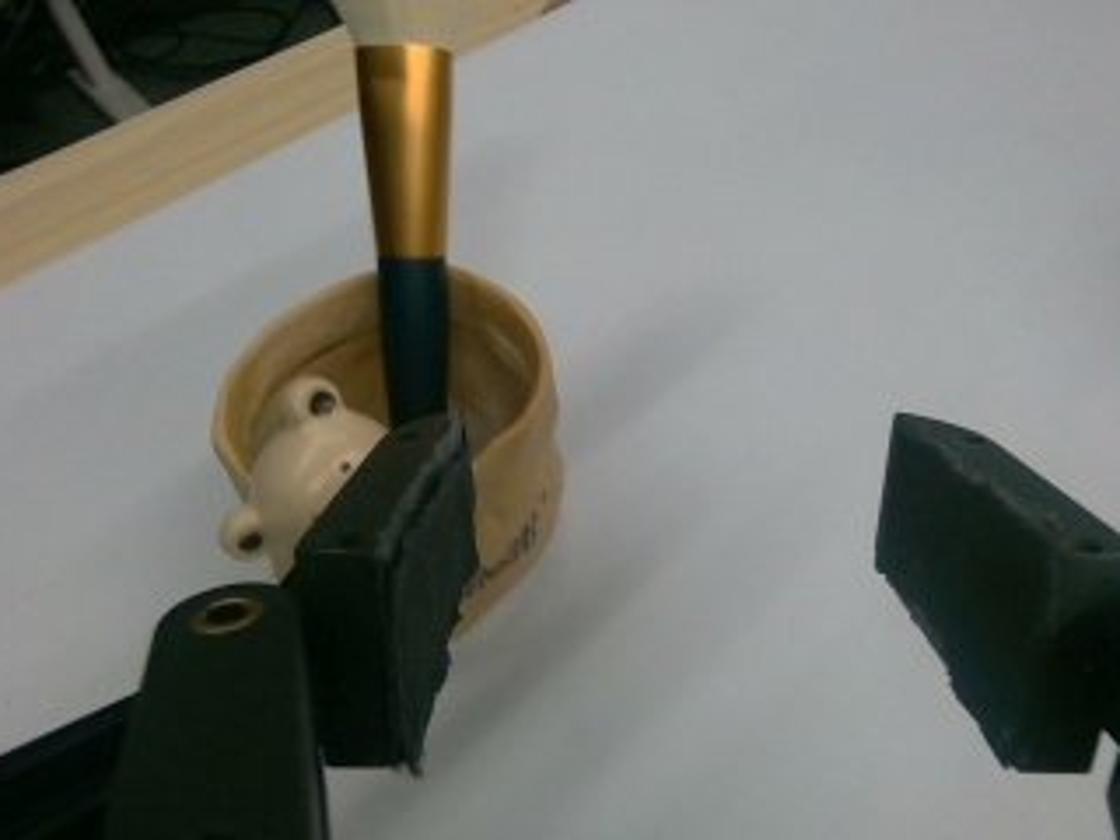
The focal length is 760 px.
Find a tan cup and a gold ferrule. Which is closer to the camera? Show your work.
Tan cup: pixel (320, 341), depth: about 19.8 cm
Gold ferrule: pixel (404, 71), depth: about 17.4 cm
Comparison: 17.4 < 19.8
Closer to the camera: gold ferrule
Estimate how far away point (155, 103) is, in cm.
139.8
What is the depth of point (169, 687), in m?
0.06
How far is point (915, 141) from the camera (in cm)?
36.5
